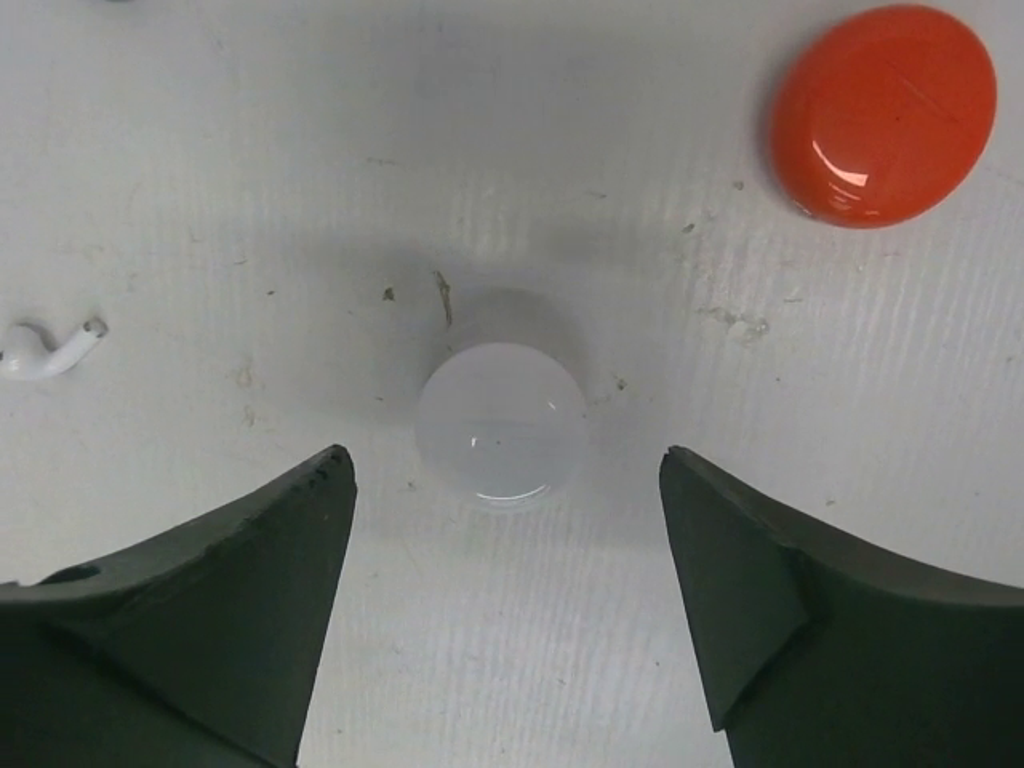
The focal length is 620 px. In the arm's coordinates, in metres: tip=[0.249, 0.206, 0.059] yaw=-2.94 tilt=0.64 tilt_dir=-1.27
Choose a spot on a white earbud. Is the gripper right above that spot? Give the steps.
White earbud: pixel (26, 360)
Going straight down, the gripper lands at: (519, 416)
Gap right in the picture: about -0.151 m
Gap up in the picture: about 0.016 m
Picture right, in the arm's axes = (cos(yaw), sin(yaw)) = (cos(-2.94), sin(-2.94)) = (-0.980, -0.200)
Picture up, in the arm's axes = (-sin(yaw), cos(yaw)) = (0.200, -0.980)
Move = gap right * picture right + gap up * picture up = -0.151 * (-0.980, -0.200) + 0.016 * (0.200, -0.980) = (0.151, 0.015) m
New position = tip + move = (0.249, 0.206) + (0.151, 0.015) = (0.400, 0.221) m
Distance to move = sqrt(0.151^2 + 0.015^2) = 0.152 m
Lined up (within 0.02 m)? 0.152 >= 0.02, so no
